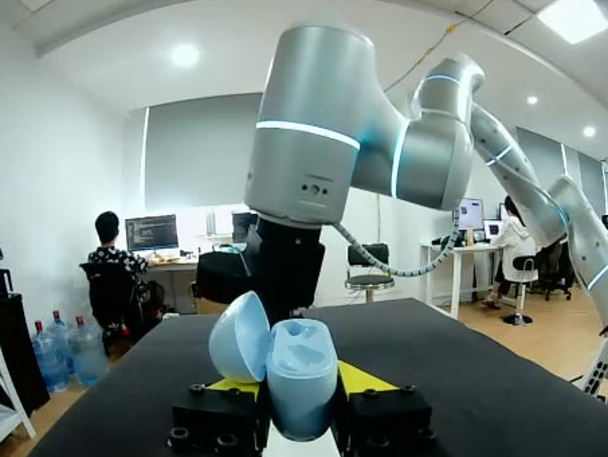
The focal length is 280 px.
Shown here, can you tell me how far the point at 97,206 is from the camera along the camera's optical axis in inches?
89.15

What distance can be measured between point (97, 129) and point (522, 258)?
4244 millimetres

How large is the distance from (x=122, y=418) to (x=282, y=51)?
17.02 inches

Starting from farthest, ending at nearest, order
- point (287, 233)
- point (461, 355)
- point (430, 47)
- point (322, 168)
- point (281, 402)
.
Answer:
point (430, 47) > point (461, 355) > point (287, 233) > point (322, 168) > point (281, 402)

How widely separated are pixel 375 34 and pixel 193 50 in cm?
150.1

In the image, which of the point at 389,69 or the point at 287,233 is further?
the point at 389,69

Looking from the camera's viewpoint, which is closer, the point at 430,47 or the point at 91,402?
the point at 91,402

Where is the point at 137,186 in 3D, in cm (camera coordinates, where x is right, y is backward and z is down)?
(-185.7, -276.7, -51.7)

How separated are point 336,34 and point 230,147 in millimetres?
2877

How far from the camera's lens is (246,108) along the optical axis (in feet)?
9.494

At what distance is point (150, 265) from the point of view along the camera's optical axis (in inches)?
81.83

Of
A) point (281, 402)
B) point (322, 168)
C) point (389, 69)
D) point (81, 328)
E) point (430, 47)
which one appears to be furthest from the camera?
point (389, 69)

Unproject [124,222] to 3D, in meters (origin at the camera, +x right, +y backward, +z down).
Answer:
(-1.908, -2.579, -0.108)

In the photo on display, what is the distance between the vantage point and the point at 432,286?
281.3 cm

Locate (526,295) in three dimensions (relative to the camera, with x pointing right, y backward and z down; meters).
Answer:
(2.821, -2.680, 0.750)

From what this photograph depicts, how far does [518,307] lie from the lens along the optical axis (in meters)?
2.064

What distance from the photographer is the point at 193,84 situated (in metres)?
2.508

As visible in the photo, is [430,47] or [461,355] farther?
[430,47]

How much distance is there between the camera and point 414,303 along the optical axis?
0.694 meters

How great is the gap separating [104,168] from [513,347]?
403.6cm

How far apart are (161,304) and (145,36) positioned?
7.558 feet

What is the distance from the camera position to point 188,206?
2.812 metres

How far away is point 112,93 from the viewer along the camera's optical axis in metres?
2.209
